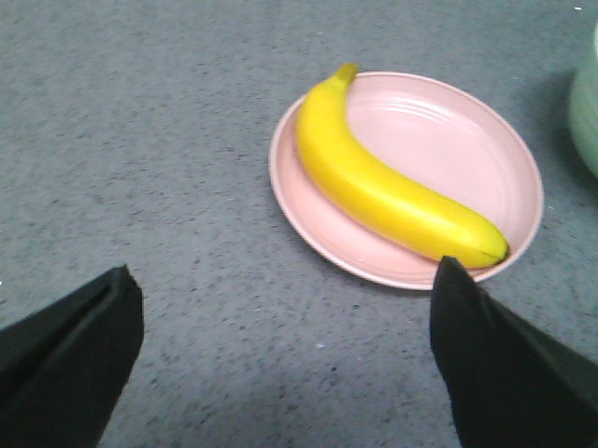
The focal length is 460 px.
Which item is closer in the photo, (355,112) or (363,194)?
(363,194)

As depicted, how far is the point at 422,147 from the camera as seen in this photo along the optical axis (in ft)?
1.228

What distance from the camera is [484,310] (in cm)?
8.8

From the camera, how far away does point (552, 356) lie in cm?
7.3

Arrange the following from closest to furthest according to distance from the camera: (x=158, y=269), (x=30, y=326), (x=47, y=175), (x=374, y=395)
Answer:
(x=30, y=326)
(x=374, y=395)
(x=158, y=269)
(x=47, y=175)

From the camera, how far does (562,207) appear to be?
1.166ft

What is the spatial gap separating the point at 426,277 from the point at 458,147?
12.8cm

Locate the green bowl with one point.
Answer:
(586, 122)

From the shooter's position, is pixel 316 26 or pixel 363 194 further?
pixel 316 26

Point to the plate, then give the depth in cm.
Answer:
[448,140], 37.8 cm

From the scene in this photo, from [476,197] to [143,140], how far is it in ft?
0.853

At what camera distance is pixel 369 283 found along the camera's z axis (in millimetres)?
305

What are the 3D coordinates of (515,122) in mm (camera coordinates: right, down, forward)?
(190, -71, 406)

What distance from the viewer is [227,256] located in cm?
30.8

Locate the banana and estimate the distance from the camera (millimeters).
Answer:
(374, 182), 301 millimeters

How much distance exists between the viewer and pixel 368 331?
0.939ft

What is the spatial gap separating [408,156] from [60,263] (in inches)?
10.36

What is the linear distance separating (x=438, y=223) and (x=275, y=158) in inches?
4.71

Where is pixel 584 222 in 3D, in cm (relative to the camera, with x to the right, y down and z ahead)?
(21.5, 1.5, 34.9)

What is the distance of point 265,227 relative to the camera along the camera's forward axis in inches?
12.73
